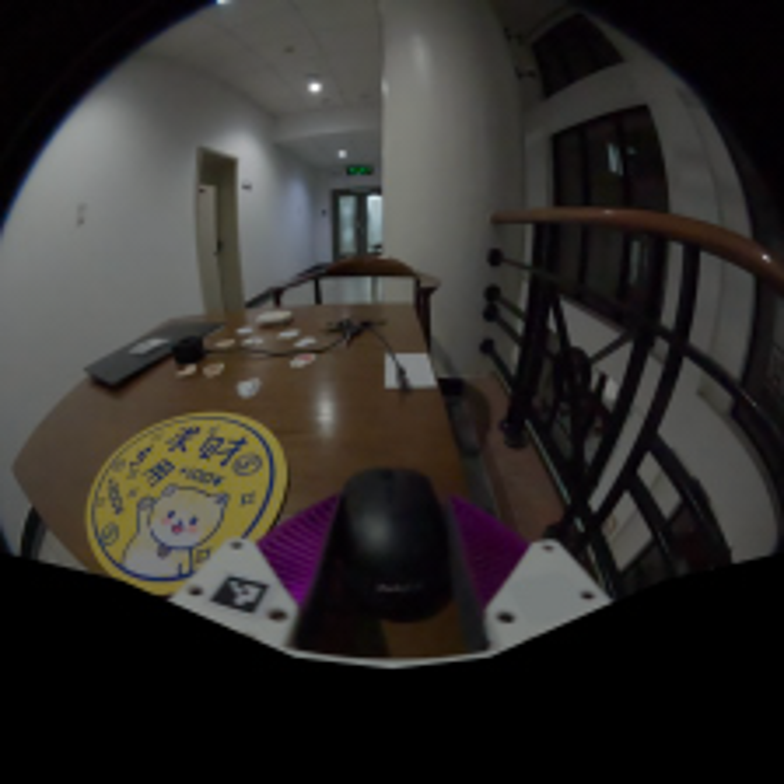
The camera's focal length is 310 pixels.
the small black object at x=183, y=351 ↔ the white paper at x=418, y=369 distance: 14.9 inches
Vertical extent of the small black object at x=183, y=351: 1.2 inches
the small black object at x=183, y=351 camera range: 16.4 inches
